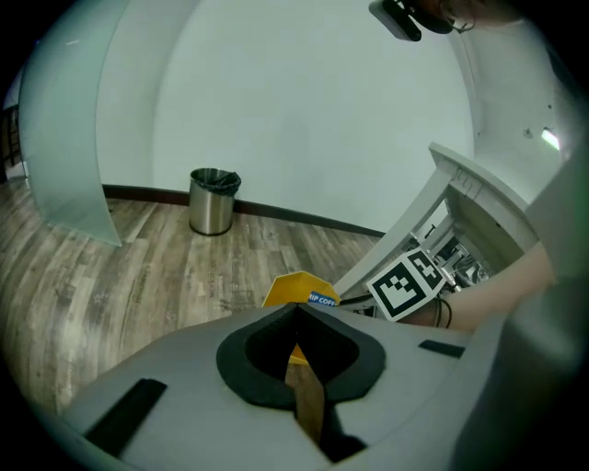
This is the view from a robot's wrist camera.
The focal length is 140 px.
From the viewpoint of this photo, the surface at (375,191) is 123.2 centimeters away.
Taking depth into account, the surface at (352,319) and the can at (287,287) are 33.3 centimeters apart.
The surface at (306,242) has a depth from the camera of 101.6 centimeters.
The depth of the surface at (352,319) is 7.5 centimeters.
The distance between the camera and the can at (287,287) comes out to 38.6 centimeters.
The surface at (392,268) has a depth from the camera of 17.0 centimeters.
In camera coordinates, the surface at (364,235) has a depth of 165.1 centimeters.
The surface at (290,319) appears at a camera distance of 9.2 centimeters.
